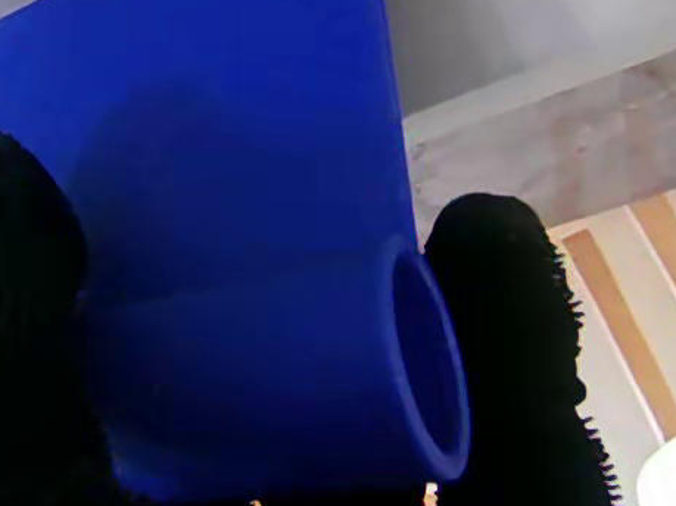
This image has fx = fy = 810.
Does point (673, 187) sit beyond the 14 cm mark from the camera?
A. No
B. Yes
B. Yes
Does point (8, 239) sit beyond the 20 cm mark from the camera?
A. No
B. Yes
A. No
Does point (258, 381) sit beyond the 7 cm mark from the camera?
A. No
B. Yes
B. Yes
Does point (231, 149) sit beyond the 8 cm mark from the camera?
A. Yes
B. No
A. Yes
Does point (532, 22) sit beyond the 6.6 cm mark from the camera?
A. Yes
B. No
A. Yes
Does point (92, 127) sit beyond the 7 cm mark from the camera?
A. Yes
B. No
A. Yes
